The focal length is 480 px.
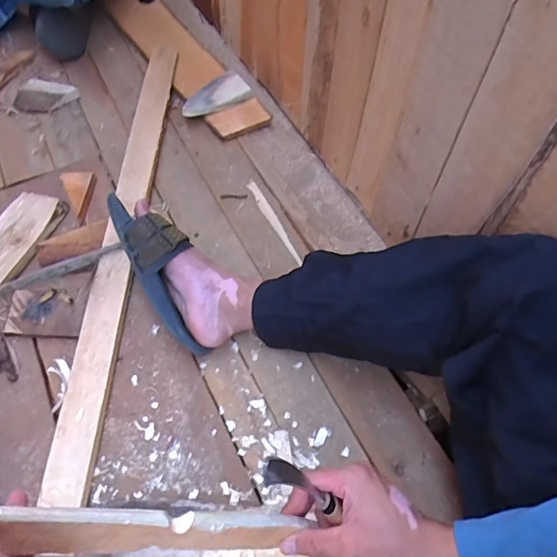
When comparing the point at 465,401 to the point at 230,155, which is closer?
the point at 465,401

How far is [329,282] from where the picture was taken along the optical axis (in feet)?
1.901

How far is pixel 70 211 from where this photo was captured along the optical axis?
83.6cm

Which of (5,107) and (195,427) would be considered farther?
(5,107)

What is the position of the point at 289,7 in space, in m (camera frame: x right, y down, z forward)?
(0.018, -0.471, 0.832)

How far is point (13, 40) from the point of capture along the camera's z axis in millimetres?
1185

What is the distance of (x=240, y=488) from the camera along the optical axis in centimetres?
60.2

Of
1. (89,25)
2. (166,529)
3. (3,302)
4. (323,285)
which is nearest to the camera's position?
(166,529)

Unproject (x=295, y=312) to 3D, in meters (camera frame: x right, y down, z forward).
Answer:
(0.022, 0.043, 0.603)

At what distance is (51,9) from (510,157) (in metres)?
1.044

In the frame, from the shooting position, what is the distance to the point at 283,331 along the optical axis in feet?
2.082

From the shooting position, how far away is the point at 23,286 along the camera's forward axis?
73.3 centimetres

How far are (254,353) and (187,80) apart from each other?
692 millimetres

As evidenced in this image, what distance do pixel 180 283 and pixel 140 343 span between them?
0.111 metres

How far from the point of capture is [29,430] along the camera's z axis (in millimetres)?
631

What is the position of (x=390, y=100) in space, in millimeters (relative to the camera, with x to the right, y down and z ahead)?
(153, -244, 655)

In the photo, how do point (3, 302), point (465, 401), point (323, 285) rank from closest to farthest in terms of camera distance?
point (465, 401) < point (323, 285) < point (3, 302)

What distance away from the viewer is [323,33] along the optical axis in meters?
0.753

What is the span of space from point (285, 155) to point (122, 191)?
314 millimetres

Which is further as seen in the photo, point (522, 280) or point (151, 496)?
point (151, 496)

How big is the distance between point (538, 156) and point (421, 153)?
0.177 m

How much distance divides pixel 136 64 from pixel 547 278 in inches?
40.13

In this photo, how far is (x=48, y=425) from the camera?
2.108 ft
